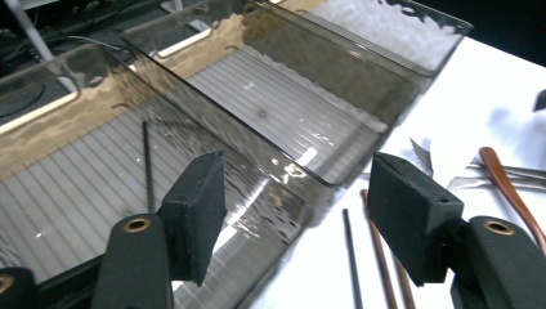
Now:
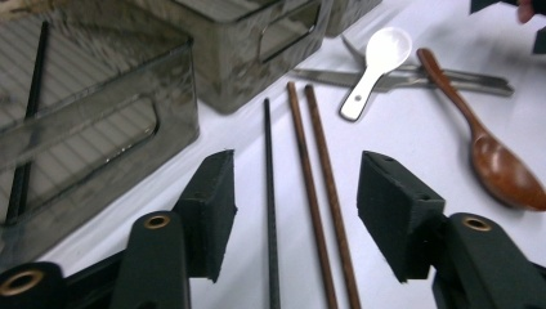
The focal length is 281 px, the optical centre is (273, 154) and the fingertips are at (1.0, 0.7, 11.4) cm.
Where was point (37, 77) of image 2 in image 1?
[150, 188]
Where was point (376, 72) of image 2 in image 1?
[445, 179]
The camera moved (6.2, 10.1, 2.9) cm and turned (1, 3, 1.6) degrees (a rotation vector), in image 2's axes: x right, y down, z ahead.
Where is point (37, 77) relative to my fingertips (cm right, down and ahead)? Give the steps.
In image 1: (150, 188)
Lens distortion: small
With the camera's turn undone = (150, 188) rotated by (-1, -3, -1.6) degrees = (133, 198)
Disparity in y = 198 - 77 = 121 px
Pixels from centre = 198 - 154 = 44 px
Depth = (focal length * move down - pixels from centre * move ahead) / disparity = (281 * 10.1 - 44 * 2.9) / 121 = (2838.1 - 127.6) / 121 = 2710.5 / 121 = 22.4 cm
Right of the camera: about -19.0 cm
Down from the camera: about -6.2 cm
Offset = (right, down, depth) - fingertips = (-19.0, -6.2, 22.4) - (1.0, 0.7, 11.4) = (-20.0, -6.9, 11.0) cm
Between the fingers? no
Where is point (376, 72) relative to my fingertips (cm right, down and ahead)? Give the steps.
In image 1: (445, 179)
Lens distortion: small
With the camera's turn undone = (445, 179) rotated by (-1, -3, -1.6) degrees = (426, 179)
Disparity in y = 179 - 72 = 107 px
Pixels from centre = 179 - 154 = 25 px
Depth = (focal length * move down - pixels from centre * move ahead) / disparity = (281 * 10.1 - 25 * 2.9) / 107 = (2838.1 - 72.5) / 107 = 2765.6 / 107 = 25.8 cm
Right of the camera = (x - centre x) * depth / focal length = (376 - 273) * 25.8 / 281 = 9.5 cm
Down from the camera = (y - centre y) * depth / focal length = (72 - 154) * 25.8 / 281 = -7.5 cm
Offset = (right, down, depth) - fingertips = (9.5, -7.5, 25.8) - (1.0, 0.7, 11.4) = (8.5, -8.2, 14.4) cm
Between the fingers? no
